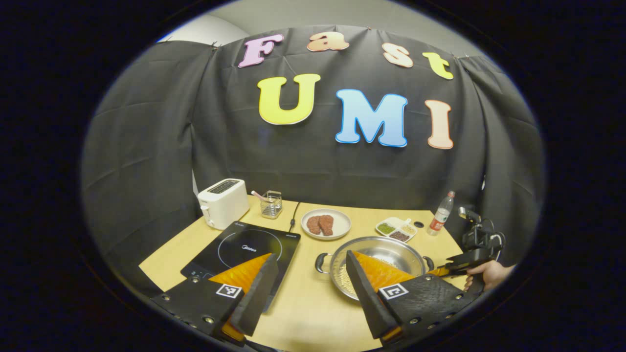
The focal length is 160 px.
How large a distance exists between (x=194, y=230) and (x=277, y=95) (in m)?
0.861

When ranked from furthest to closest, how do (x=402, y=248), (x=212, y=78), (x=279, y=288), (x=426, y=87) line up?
1. (x=212, y=78)
2. (x=426, y=87)
3. (x=402, y=248)
4. (x=279, y=288)

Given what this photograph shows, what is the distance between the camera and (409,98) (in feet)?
1.987

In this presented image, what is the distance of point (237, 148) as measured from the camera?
0.838 meters

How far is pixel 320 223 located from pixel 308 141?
46.0 centimetres

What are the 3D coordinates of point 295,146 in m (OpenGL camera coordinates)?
(-0.093, 0.198, -0.797)

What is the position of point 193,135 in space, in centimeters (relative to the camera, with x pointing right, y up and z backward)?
(-83.7, 35.1, -81.7)

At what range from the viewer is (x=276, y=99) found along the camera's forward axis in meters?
0.715

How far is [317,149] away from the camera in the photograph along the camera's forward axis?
78.9cm

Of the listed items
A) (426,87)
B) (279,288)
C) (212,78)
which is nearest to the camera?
(279,288)

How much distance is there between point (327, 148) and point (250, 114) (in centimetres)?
49.4

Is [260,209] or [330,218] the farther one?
[260,209]

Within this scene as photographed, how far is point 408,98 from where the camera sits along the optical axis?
0.608m

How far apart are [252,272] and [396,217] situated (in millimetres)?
752

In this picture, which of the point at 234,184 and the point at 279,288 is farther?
the point at 234,184

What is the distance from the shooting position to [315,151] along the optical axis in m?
0.792

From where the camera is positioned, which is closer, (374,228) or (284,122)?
(374,228)

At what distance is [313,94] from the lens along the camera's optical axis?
687 millimetres

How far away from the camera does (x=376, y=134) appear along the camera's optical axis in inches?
28.08

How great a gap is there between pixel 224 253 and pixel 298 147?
64.9cm

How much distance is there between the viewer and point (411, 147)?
70.3cm

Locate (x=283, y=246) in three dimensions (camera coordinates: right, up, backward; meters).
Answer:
(-0.095, -0.243, -0.455)

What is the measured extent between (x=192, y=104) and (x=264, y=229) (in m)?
1.062
